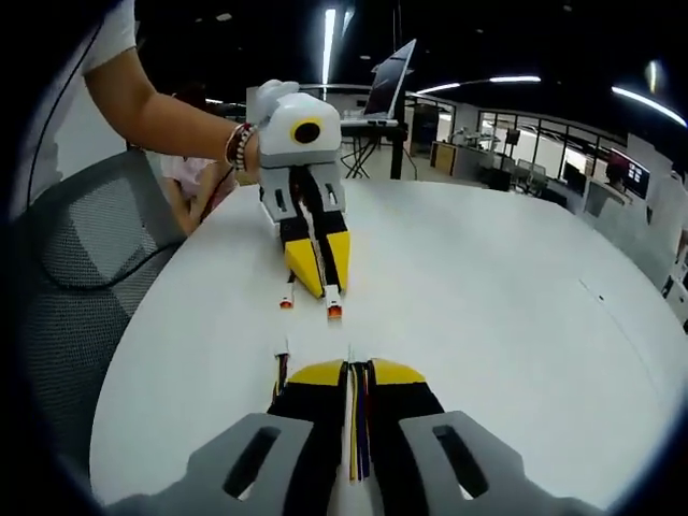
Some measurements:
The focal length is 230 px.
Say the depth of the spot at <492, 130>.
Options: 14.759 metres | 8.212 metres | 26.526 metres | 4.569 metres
4.569 metres
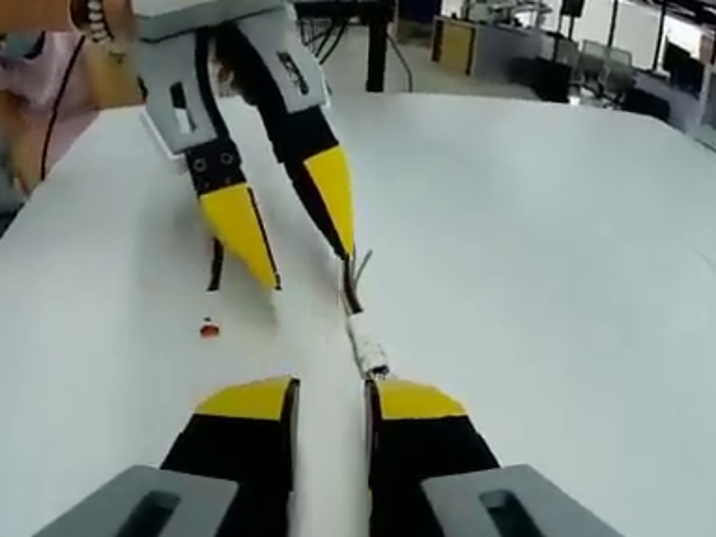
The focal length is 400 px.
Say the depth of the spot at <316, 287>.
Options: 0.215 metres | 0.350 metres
0.215 metres
